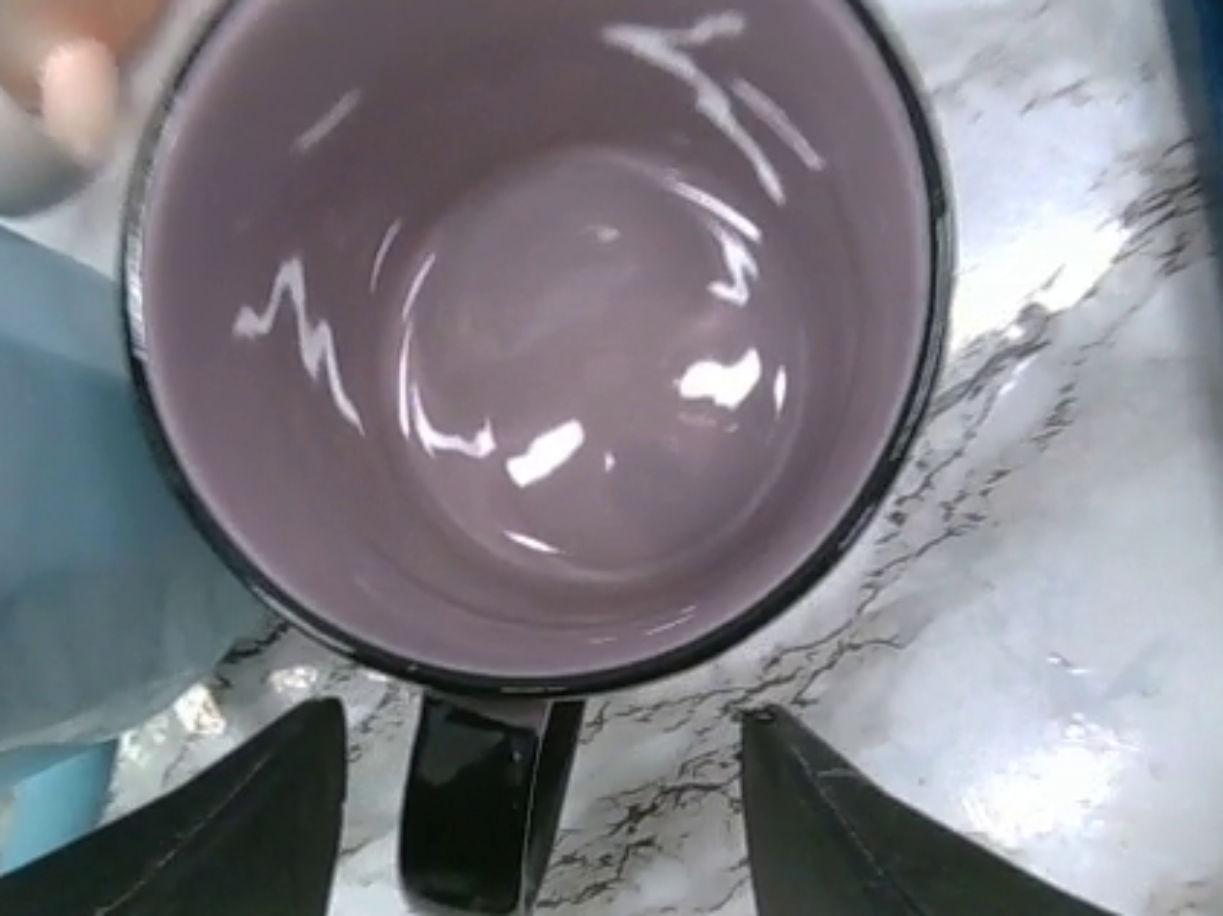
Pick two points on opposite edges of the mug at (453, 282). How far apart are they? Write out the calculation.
Actual span ≈ 8.6 cm
Edge pixels: (196, 53), (802, 593)
Apparent span = √((802 − 196)² + (593 − 53)²) = 812 px
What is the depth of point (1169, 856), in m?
0.20
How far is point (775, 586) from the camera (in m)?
0.12
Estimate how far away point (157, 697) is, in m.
0.17
